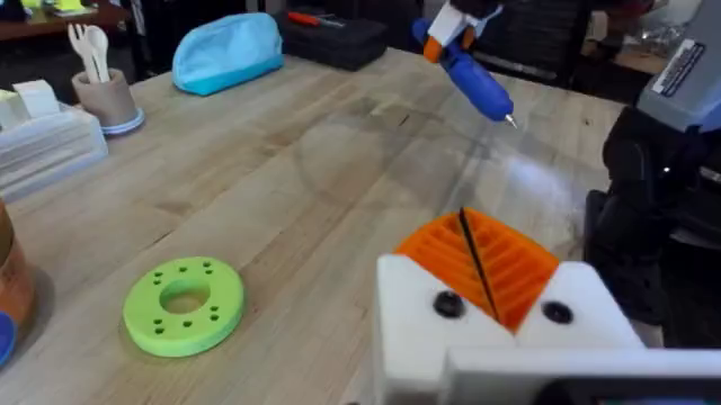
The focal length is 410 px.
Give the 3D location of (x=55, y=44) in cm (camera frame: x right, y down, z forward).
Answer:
(-205.3, -110.6, 279.1)

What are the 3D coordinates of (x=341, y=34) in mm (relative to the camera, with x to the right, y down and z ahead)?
(-30, -331, 787)

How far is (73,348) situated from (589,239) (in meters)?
0.48

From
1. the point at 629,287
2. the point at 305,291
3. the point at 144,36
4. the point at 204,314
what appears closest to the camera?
the point at 204,314

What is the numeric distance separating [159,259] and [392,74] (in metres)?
0.59

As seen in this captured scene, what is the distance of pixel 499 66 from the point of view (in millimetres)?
1707

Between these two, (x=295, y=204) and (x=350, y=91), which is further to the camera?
(x=350, y=91)

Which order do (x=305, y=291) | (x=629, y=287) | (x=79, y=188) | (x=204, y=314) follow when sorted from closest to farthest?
1. (x=204, y=314)
2. (x=305, y=291)
3. (x=629, y=287)
4. (x=79, y=188)

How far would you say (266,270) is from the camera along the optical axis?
0.38m

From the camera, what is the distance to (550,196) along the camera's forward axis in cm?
51.8

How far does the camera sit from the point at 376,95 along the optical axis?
729 mm

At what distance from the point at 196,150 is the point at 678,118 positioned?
51.2 cm

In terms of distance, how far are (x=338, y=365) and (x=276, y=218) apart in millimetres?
181

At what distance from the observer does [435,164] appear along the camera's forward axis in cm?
55.6

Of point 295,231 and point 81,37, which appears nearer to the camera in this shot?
point 295,231

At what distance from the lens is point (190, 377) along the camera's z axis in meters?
0.29

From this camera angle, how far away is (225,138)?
55.9 centimetres

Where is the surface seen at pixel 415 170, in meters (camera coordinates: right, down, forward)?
(0.076, -0.048, 0.538)

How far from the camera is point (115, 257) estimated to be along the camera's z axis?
37.5cm

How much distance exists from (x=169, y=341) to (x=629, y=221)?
41.7 centimetres

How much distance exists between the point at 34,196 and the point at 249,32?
425mm

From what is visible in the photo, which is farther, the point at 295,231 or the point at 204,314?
the point at 295,231

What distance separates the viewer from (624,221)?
0.40 meters
